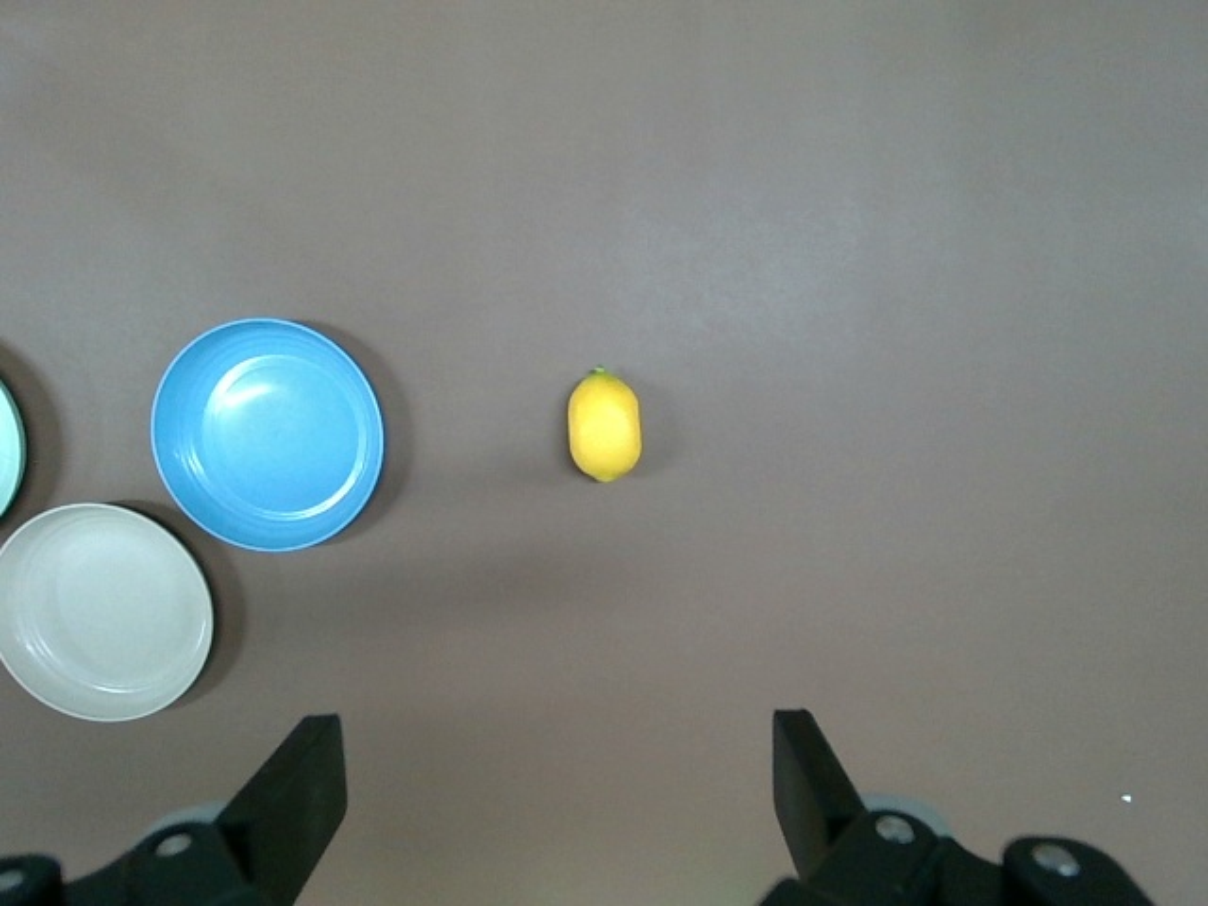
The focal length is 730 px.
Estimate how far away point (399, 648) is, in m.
0.66
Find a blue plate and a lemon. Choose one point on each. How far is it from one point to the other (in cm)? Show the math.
Blue plate: pixel (267, 416), depth ~ 62.6 cm
Lemon: pixel (601, 410), depth ~ 57.3 cm
Gap across the image ~ 28.8 cm
Depth gap = 62.6 - 57.3 = 5.3 cm
Straight-line distance = sqrt(gap across the image**2 + depth gap**2) = sqrt(28.8**2 + 5.3**2) = 29.3 cm
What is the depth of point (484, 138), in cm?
60.1
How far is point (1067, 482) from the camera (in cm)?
62.8
